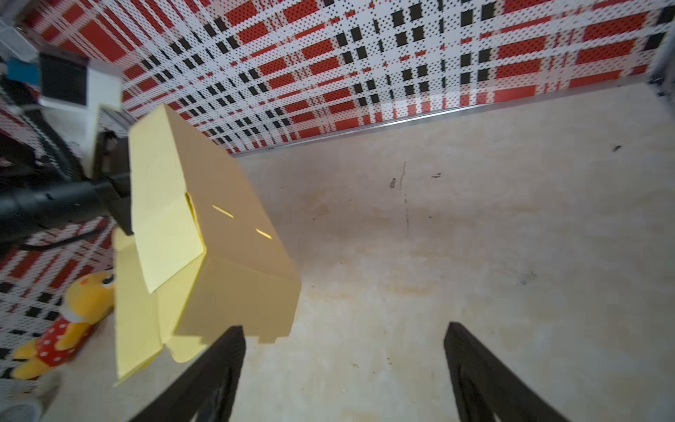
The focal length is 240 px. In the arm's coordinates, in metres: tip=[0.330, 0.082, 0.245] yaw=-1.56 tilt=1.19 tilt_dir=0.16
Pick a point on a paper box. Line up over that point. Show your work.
Paper box: at (200, 232)
Going straight down, the gripper lands at: (414, 393)
Error right in the image: about -0.075 m
Error up in the image: about 0.052 m
Image right, in the arm's axes = (cos(yaw), sin(yaw)) = (cos(-1.56), sin(-1.56)) = (0.011, -1.000)
Image up, in the arm's axes = (-sin(yaw), cos(yaw)) = (1.000, 0.011)
Move = error right * image right + error up * image up = -0.075 * (0.011, -1.000) + 0.052 * (1.000, 0.011) = (0.051, 0.076) m
New position = tip + move = (0.330, 0.082) + (0.051, 0.076) = (0.381, 0.158) m
Distance to move = sqrt(0.051^2 + 0.076^2) = 0.092 m
Already lined up (within 0.02 m)? 0.092 >= 0.02, so no
